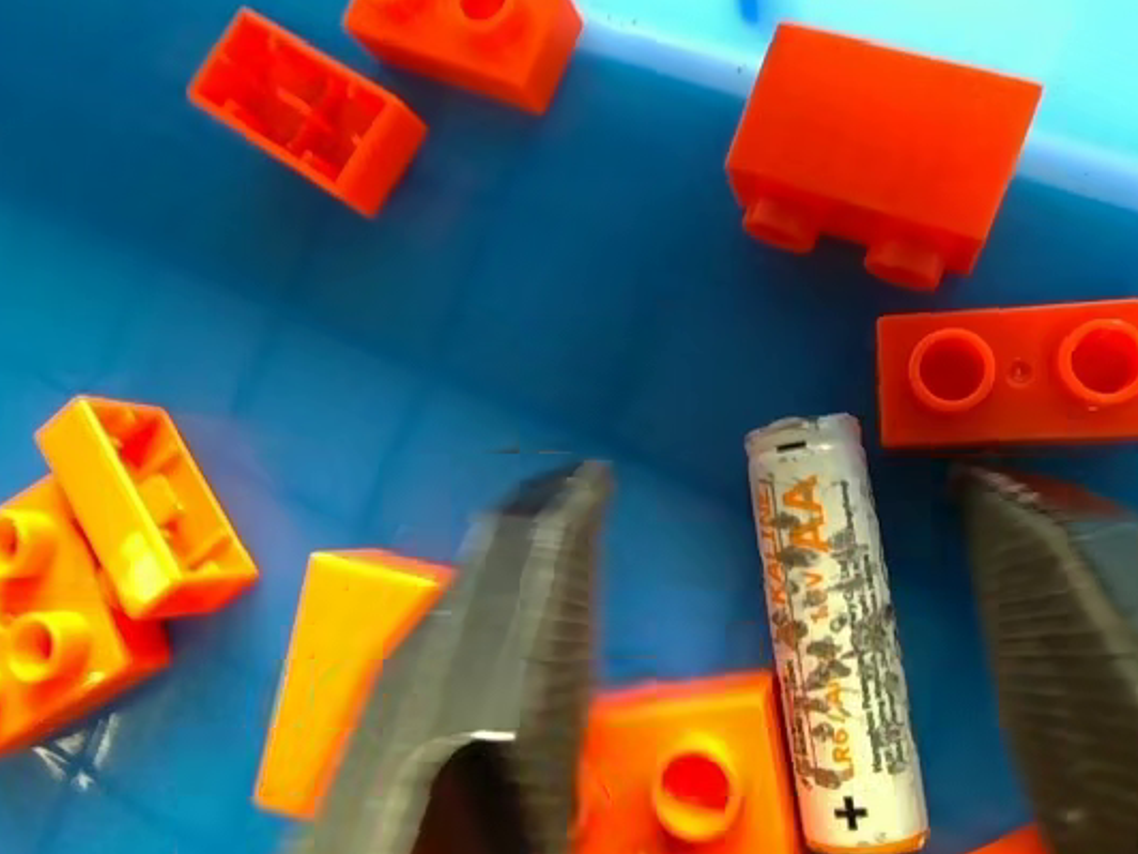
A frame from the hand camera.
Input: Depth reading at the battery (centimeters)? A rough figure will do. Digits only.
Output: 10
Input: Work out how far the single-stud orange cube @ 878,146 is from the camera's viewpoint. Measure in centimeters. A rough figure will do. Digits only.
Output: 10
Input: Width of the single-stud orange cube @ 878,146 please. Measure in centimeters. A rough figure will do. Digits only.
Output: 3
